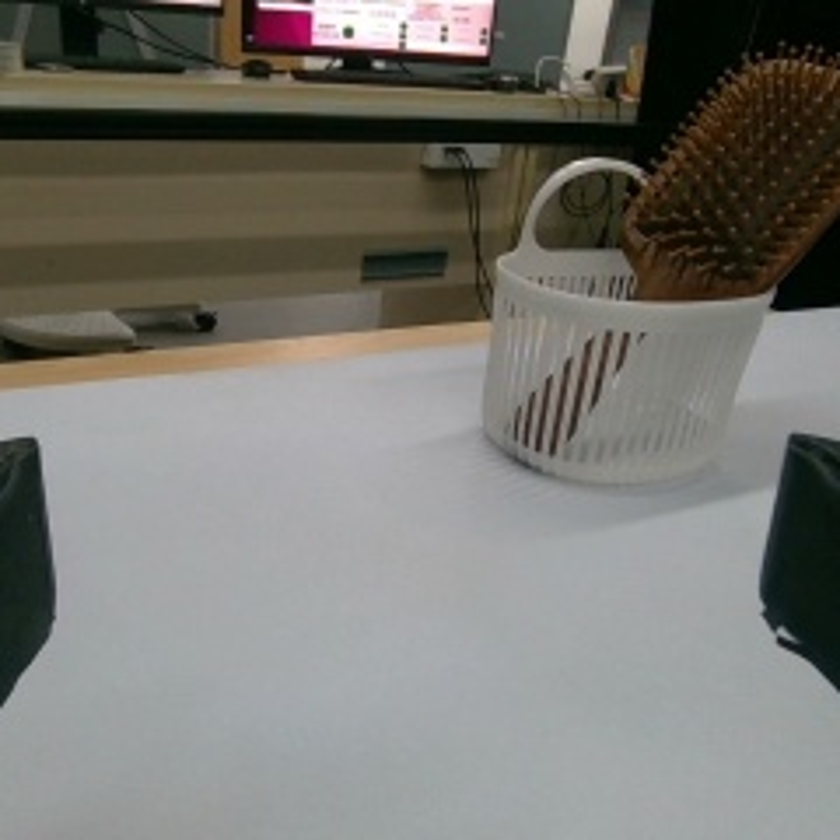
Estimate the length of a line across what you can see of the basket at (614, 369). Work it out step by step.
Actual size ~ 12.1 cm
Opposite edges: (497, 286), (741, 372)
Apparent size = sqrt((741 - 497)**2 + (372 - 286)**2) = 259 px
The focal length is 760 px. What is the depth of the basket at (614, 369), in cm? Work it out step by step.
Depth = focal length * actual size / apparent size = 760 * 12.1 / 259 = 35.5 cm
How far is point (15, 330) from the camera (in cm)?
195.0
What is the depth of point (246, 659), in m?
0.25
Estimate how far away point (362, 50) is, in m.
1.73
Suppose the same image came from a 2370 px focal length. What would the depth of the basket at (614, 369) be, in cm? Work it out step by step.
Depth = focal length * actual size / apparent size = 2370 * 12.1 / 259 = 110.7 cm
